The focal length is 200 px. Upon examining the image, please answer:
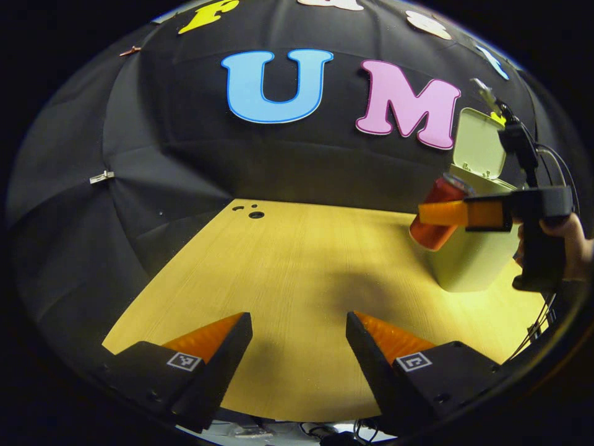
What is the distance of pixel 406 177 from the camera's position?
23.58 inches

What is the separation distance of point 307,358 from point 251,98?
702 millimetres

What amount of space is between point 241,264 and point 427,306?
0.42 m

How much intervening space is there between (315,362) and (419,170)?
0.69 metres

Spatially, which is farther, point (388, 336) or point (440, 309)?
point (440, 309)

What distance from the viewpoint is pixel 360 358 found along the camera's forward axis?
9.9 centimetres

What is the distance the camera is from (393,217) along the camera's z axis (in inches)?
28.07

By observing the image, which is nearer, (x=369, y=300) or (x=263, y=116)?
(x=369, y=300)

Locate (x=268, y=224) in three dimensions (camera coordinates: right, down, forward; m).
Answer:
(-0.090, 0.005, 0.616)

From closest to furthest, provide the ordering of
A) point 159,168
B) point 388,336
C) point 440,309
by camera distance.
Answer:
point 388,336 → point 440,309 → point 159,168

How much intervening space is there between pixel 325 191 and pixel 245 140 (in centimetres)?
33.5

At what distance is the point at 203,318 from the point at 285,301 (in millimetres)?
155

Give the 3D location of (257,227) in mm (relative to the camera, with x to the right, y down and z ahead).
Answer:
(-122, 16, 596)

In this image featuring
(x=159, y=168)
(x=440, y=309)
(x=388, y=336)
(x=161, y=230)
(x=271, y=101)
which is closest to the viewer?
(x=388, y=336)

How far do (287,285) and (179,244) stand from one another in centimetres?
58.1

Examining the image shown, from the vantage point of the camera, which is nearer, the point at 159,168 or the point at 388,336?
the point at 388,336

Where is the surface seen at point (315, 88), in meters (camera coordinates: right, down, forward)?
(0.055, -0.438, 0.443)

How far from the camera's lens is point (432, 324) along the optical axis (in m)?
0.26

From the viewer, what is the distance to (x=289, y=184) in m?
0.68

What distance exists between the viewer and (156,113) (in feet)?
1.50

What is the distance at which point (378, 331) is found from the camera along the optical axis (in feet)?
0.35

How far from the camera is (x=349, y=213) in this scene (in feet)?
2.37

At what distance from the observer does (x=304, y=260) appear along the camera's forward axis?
1.503ft
